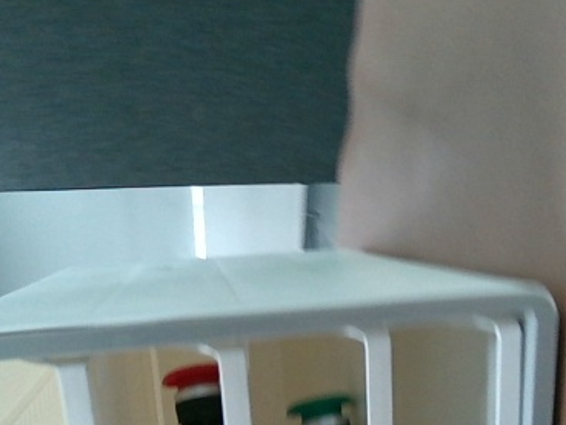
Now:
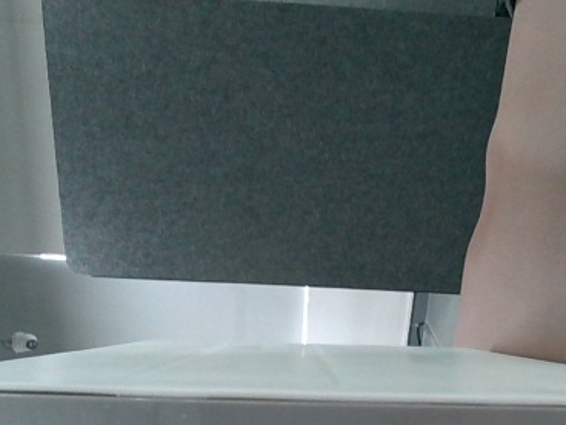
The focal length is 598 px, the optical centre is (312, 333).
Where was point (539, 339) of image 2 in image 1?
[396, 240]
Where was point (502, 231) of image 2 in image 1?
[366, 147]
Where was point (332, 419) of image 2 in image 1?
[239, 327]
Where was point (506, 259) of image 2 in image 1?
[371, 172]
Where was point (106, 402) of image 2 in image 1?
[89, 332]
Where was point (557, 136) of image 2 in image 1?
[402, 69]
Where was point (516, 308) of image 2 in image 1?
[380, 214]
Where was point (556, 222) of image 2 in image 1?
[403, 144]
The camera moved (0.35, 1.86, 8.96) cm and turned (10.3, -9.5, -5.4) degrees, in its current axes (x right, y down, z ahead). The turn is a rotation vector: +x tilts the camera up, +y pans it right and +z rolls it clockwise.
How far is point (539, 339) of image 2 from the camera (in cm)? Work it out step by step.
In image 1: (396, 240)
Lens distortion: small
Without the rotation = (396, 240) rotated by (-10.3, 9.5, 5.4) degrees = (503, 360)
Shift in x = 503 - 539 = -36 px
Pixels from centre = 503 - 312 = 191 px
Depth = (focal length × move right - pixels from centre × move ahead) / shift = (598 × 0.35 - 191 × 8.96) / (-36) = (209.3 - 1711.36) / (-36) = -1502.06 / (-36) = 41.7 cm
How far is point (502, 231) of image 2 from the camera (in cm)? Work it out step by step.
In image 1: (366, 147)
Lens distortion: small
Without the rotation = (366, 147) rotated by (-10.3, 9.5, 5.4) degrees = (477, 266)
Shift in y = 266 - 231 = 35 px
Pixels from centre = 266 - 333 = -67 px
Depth = (focal length × move down - pixels from centre × move ahead) / shift = (598 × 1.86 - (-67) × 8.96) / 35 = (1112.28 - (-600.32)) / 35 = 1712.6 / 35 = 48.9 cm
